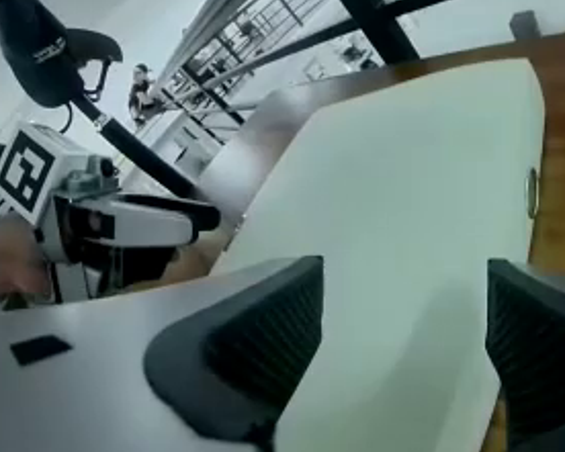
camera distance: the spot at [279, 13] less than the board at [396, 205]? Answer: no
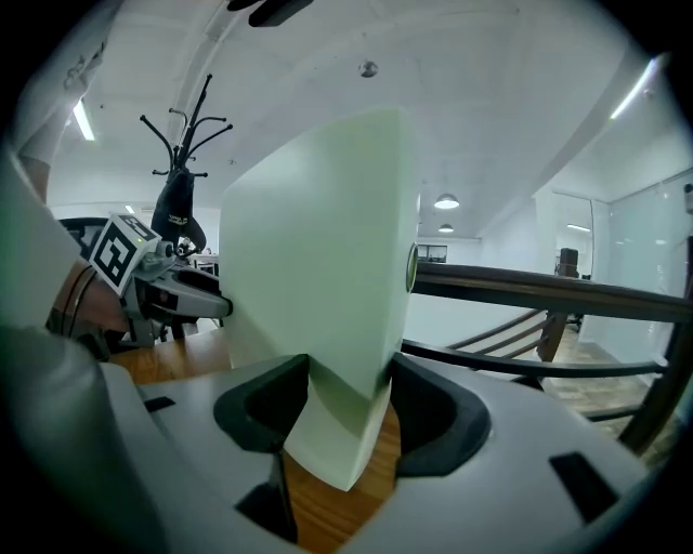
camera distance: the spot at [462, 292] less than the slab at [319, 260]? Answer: no
